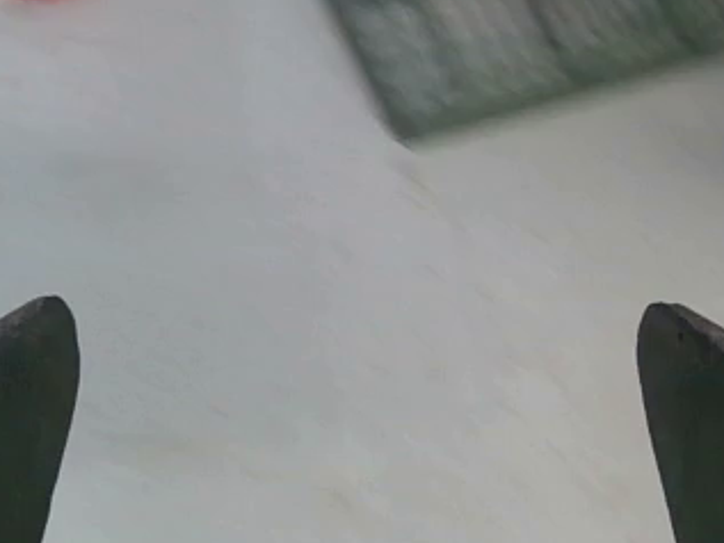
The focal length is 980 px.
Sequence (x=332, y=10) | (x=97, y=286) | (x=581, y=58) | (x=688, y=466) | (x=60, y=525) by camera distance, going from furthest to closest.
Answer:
(x=581, y=58) > (x=332, y=10) > (x=97, y=286) > (x=60, y=525) > (x=688, y=466)

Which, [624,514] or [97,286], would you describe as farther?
[624,514]

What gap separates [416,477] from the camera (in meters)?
0.324

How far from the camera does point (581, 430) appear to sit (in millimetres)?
357

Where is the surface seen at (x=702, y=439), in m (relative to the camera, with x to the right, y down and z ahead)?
(0.043, 0.021, 0.124)

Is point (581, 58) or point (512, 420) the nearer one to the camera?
point (512, 420)

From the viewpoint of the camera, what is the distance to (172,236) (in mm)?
321

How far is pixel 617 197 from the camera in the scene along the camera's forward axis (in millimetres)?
408

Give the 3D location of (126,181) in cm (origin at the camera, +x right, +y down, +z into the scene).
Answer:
(-7.8, -3.0, 32.2)

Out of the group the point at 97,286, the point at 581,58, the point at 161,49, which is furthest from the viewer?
the point at 581,58

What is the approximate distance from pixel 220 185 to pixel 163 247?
0.031 m

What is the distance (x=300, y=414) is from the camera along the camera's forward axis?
31.6 centimetres

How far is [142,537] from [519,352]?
14.9 cm

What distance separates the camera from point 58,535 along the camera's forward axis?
0.275 meters

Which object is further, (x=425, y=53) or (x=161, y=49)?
(x=425, y=53)

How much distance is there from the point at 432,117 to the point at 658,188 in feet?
0.360

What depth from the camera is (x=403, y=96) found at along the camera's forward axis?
378 millimetres

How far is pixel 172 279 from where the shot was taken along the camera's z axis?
12.44 inches

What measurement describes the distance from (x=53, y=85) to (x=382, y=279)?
0.130 m

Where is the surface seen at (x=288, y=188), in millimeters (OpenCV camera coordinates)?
(-26, -30, 346)

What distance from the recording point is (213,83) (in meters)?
0.350

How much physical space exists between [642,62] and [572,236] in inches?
4.22

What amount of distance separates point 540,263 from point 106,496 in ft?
0.601
